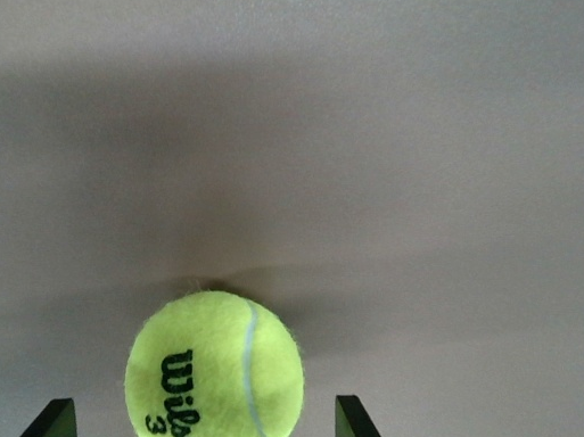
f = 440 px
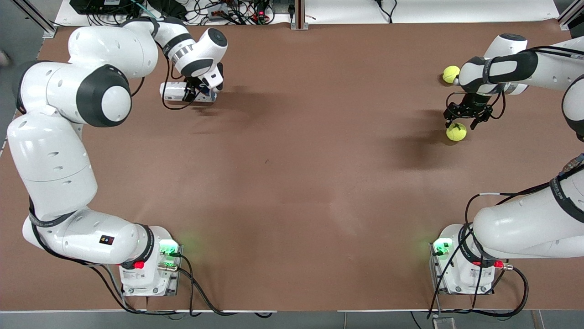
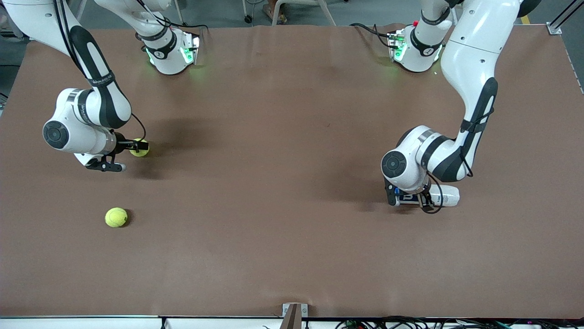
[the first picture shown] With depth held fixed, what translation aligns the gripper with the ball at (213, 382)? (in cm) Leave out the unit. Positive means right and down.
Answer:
[0.4, -2.0]
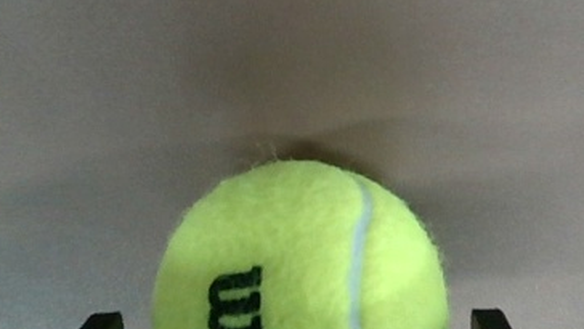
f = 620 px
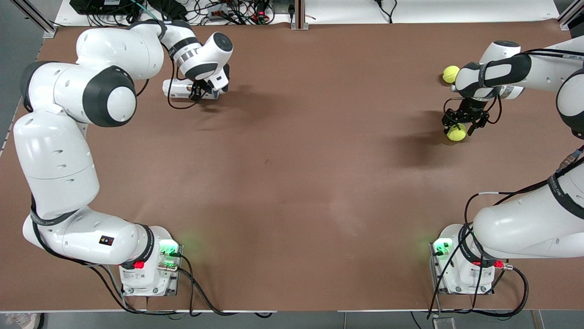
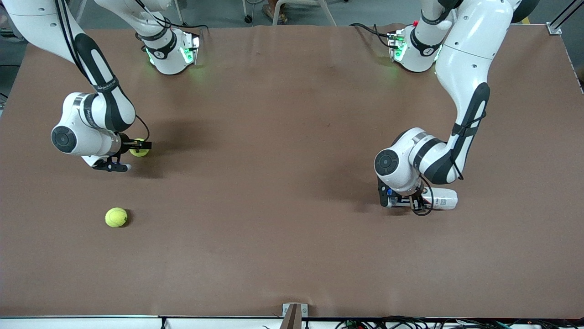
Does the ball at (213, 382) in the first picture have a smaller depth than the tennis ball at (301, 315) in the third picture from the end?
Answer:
no
